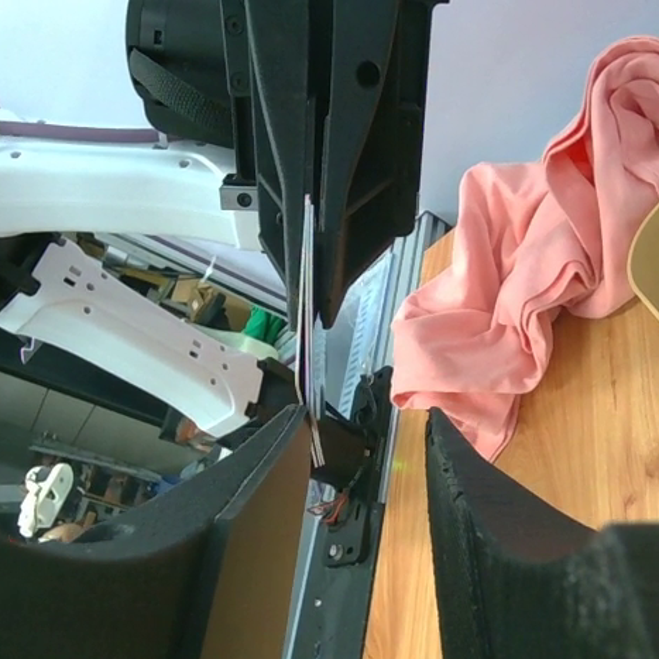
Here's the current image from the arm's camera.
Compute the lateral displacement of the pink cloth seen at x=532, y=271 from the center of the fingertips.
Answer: Roughly 10.0 cm to the right.
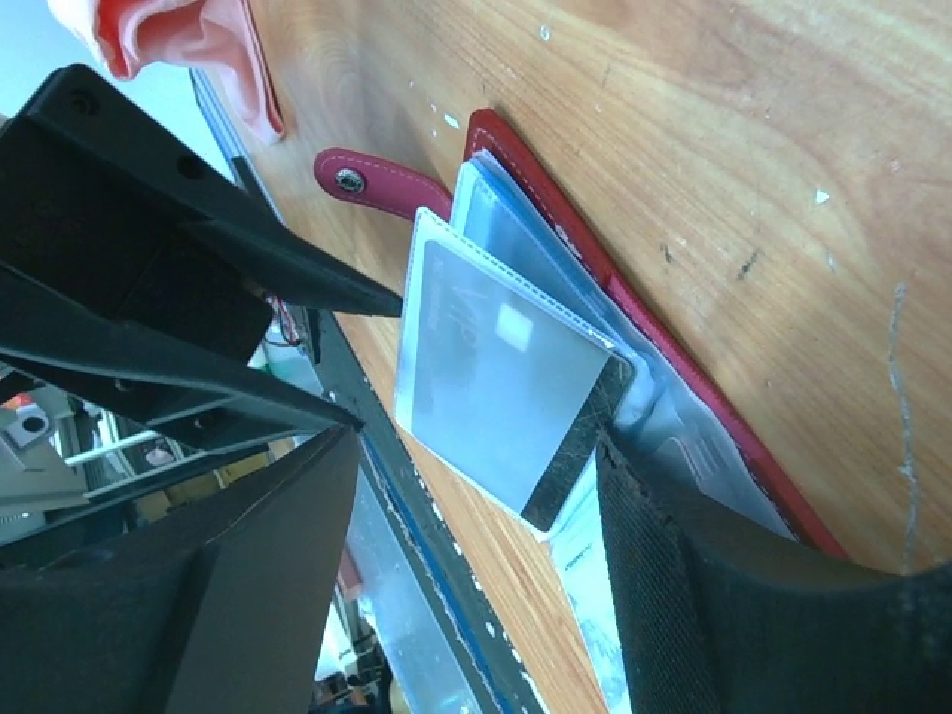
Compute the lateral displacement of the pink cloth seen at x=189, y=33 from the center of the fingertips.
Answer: Roughly 16.8 cm to the left.
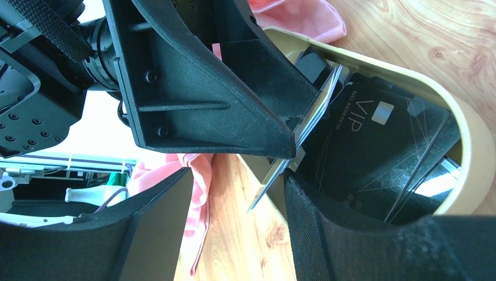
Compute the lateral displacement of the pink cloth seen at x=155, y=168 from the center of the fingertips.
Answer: Roughly 11.5 cm to the left.
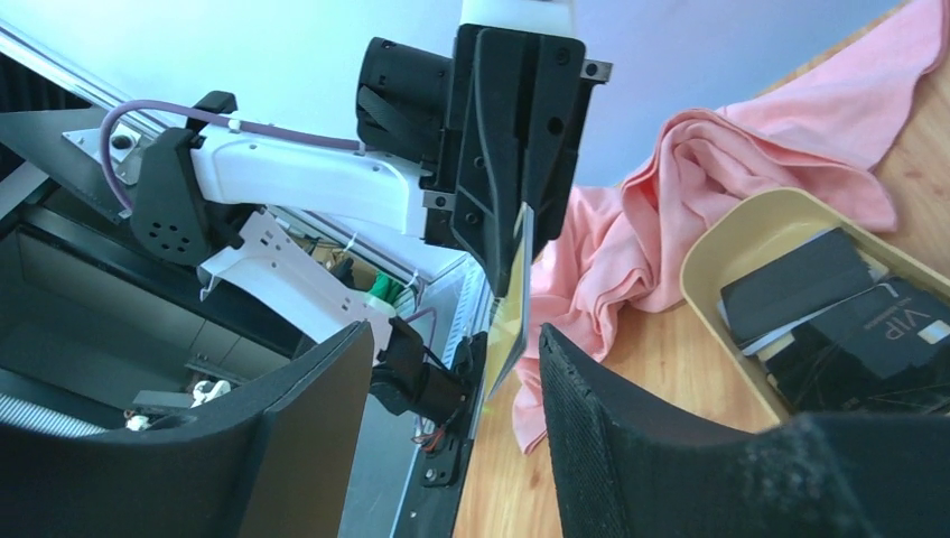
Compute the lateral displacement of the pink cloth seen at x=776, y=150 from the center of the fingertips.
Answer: Roughly 22.8 cm to the right.
